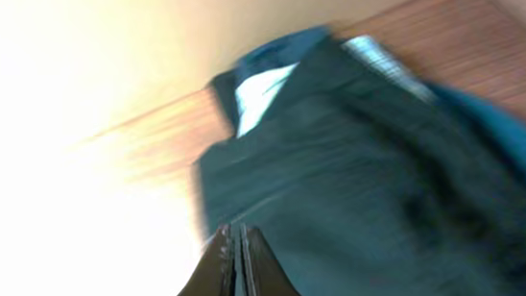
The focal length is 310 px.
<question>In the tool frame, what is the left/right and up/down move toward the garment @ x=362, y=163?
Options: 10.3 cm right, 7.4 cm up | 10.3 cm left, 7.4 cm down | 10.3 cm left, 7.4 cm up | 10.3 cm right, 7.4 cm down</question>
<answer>10.3 cm right, 7.4 cm down</answer>
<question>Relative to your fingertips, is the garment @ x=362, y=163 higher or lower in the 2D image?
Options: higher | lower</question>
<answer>higher</answer>
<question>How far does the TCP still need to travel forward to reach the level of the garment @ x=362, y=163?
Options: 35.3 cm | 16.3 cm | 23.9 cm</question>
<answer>16.3 cm</answer>
